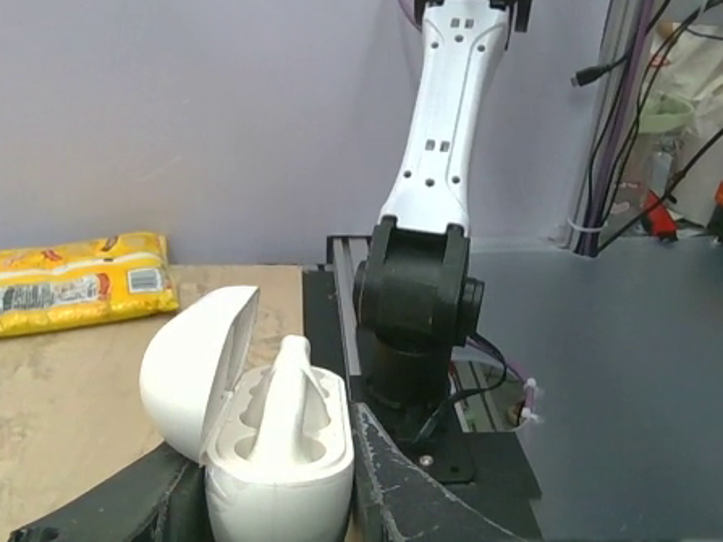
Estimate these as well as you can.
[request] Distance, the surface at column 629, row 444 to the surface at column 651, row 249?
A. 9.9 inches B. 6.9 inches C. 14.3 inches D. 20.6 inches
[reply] C.
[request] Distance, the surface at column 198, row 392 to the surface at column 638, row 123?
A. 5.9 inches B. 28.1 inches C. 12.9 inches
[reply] B.
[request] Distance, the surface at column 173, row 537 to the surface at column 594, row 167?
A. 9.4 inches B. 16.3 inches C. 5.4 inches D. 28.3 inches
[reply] D.
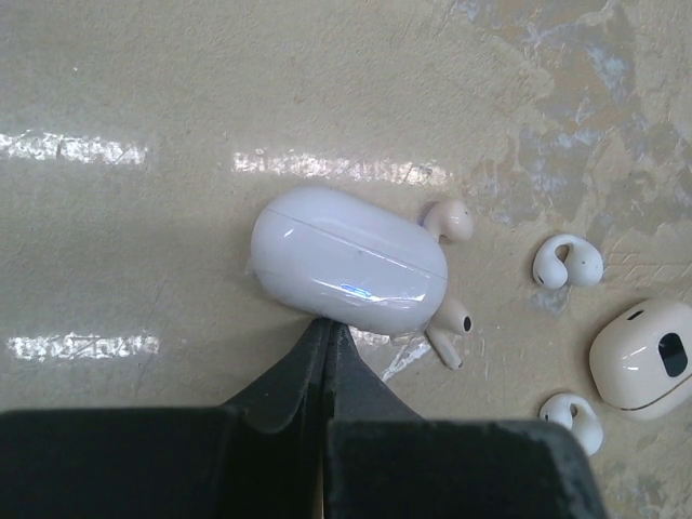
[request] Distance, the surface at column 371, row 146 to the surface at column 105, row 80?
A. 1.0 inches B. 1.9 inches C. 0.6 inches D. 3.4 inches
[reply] D.
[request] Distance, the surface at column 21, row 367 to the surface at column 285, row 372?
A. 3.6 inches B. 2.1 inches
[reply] A.
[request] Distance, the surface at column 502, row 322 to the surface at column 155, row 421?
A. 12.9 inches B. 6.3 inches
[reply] B.
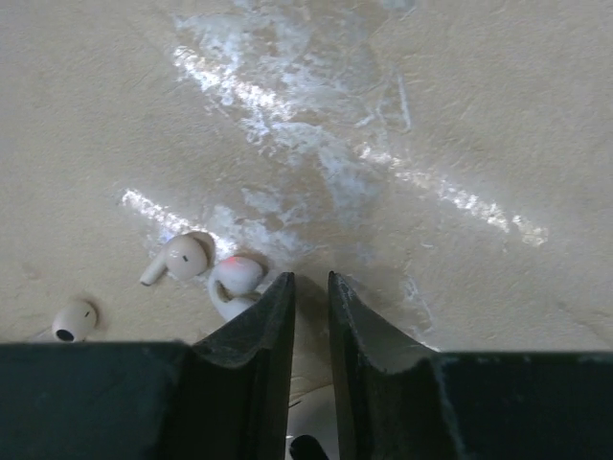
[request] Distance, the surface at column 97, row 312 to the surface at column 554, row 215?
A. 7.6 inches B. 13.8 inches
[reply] A.
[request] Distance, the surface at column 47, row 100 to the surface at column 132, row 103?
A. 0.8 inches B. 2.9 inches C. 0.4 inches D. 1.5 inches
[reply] D.
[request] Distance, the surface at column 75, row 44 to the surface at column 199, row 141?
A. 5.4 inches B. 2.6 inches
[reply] B.
